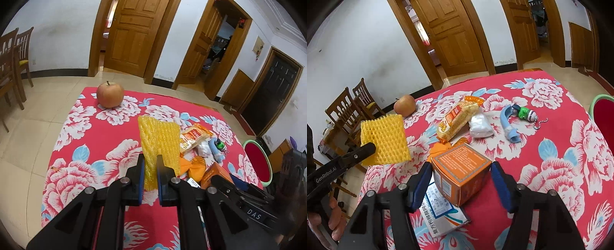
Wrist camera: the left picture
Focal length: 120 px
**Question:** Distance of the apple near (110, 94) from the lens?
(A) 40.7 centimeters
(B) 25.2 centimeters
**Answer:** (B) 25.2 centimeters

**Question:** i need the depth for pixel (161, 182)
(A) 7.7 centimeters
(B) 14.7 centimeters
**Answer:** (A) 7.7 centimeters

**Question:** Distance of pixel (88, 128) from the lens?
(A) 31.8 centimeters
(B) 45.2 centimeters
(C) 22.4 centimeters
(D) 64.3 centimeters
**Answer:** (C) 22.4 centimeters

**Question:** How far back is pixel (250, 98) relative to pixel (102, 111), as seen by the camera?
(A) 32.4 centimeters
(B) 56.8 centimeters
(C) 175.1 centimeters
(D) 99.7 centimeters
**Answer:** (C) 175.1 centimeters

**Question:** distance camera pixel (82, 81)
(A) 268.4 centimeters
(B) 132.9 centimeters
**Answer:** (B) 132.9 centimeters

